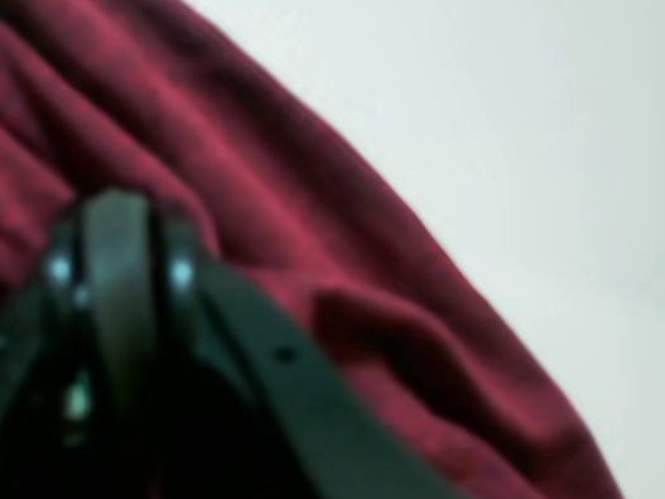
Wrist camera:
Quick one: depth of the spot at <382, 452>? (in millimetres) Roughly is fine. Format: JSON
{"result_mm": 71}
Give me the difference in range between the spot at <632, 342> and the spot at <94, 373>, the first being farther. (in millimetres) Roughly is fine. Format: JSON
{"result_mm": 71}
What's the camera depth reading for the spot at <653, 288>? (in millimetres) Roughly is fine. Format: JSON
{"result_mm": 167}
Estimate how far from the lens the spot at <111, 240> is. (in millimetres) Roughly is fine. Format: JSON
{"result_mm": 93}
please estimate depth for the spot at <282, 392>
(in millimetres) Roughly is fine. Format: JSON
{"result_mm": 77}
